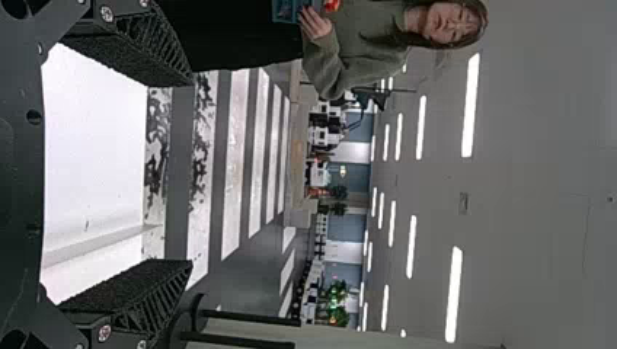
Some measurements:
[request] Relative to the camera, is the surface at (219, 227) nearer than the surface at (320, 300)? Return JSON.
[reply] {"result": true}
[request] How far from the camera would you say the surface at (518, 240) is in feet? Return JSON.
[reply] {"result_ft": 8.9}
[request] From the camera, how far is the surface at (61, 71) in feet? Return JSON.
[reply] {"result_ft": 1.5}
